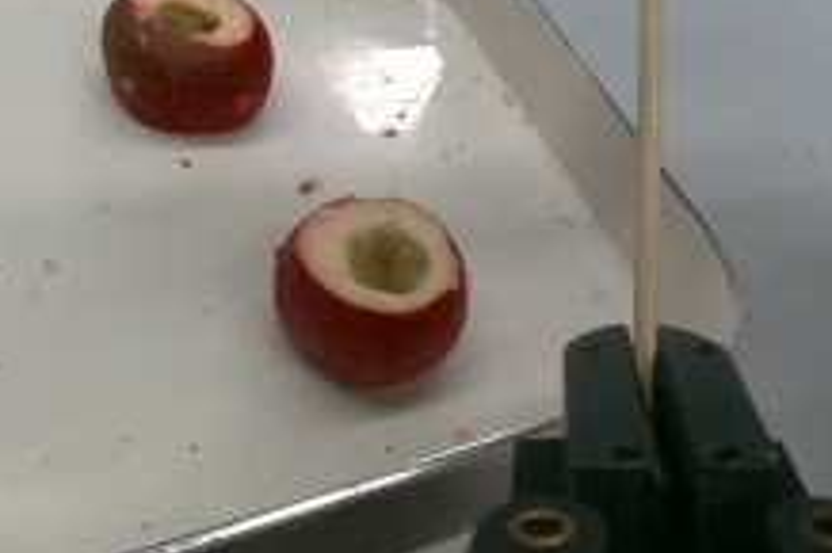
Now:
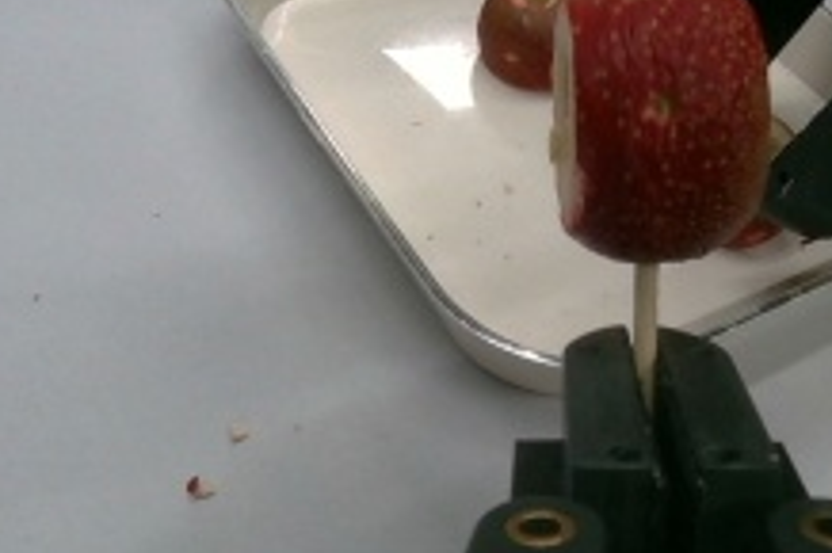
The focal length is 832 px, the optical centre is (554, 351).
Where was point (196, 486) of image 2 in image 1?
out of view
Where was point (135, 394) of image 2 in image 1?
out of view
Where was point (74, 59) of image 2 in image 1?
out of view
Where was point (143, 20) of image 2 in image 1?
out of view
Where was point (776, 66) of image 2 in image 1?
[530, 144]
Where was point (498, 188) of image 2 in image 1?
[34, 259]
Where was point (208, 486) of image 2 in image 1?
out of view
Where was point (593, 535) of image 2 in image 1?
on the gripper
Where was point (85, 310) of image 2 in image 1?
out of view
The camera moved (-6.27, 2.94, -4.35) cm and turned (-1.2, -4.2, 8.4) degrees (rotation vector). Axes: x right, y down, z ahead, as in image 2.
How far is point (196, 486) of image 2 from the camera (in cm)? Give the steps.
In image 1: out of view, so can't triangulate
Estimated depth ≈ 12.9 cm
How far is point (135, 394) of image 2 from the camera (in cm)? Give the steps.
In image 1: out of view, so can't triangulate
Estimated depth ≈ 13.7 cm
